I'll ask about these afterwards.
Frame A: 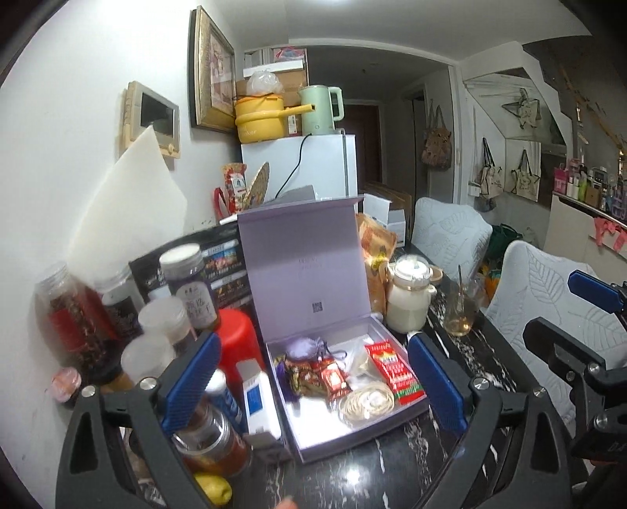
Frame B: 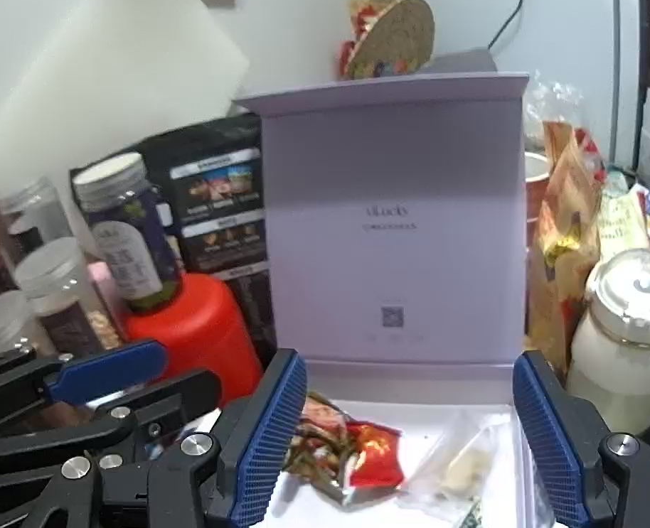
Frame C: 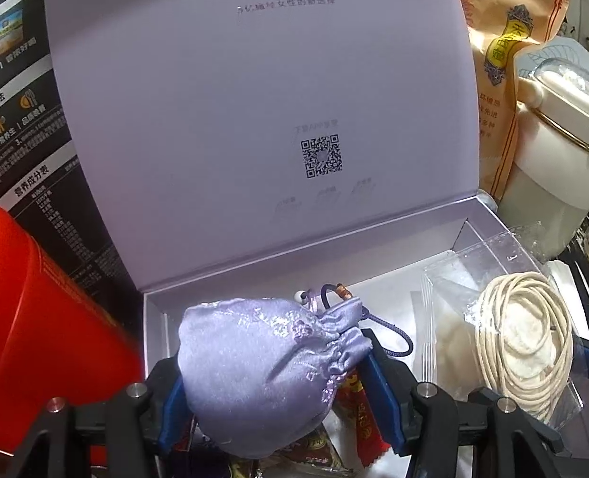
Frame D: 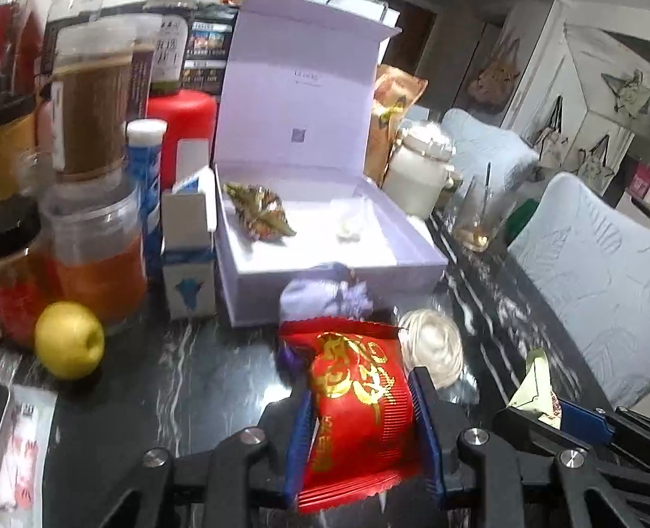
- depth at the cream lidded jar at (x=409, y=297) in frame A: 44 cm.
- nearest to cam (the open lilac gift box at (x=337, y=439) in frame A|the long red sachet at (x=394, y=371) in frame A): The open lilac gift box.
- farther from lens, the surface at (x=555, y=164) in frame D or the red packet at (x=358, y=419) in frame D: The surface at (x=555, y=164) in frame D.
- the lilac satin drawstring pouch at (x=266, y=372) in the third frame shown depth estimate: 7 cm.
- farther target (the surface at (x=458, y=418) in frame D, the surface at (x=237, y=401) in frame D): The surface at (x=237, y=401) in frame D.
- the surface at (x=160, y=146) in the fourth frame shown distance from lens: 23 cm.
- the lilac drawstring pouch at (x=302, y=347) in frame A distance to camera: 39 cm.
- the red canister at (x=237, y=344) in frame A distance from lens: 31 cm.
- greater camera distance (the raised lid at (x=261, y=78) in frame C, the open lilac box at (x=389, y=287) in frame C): The open lilac box.
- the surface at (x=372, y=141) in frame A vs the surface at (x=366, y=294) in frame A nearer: The surface at (x=366, y=294) in frame A.
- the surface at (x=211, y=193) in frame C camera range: 13 cm.
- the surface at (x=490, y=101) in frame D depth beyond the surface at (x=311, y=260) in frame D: 152 cm.
